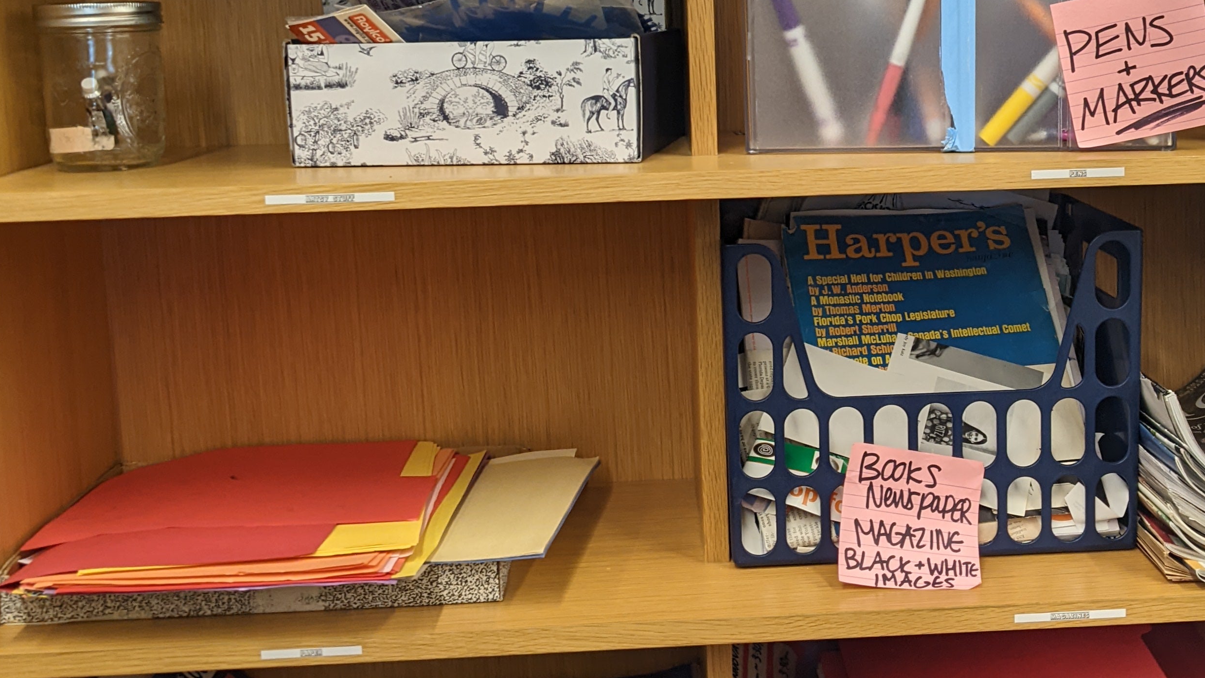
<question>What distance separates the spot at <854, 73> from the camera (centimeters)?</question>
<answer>The spot at <854, 73> sits about 97.9cm away.</answer>
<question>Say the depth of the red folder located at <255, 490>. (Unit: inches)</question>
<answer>It's 42.3in away.</answer>
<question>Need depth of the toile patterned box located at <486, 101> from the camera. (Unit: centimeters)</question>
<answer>It's 97.1cm away.</answer>
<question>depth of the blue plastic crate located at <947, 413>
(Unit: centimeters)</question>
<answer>Around 102.4cm.</answer>
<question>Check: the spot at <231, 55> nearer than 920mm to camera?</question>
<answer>No.</answer>
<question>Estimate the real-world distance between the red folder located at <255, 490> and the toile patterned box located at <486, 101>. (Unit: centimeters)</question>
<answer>Around 34.3cm.</answer>
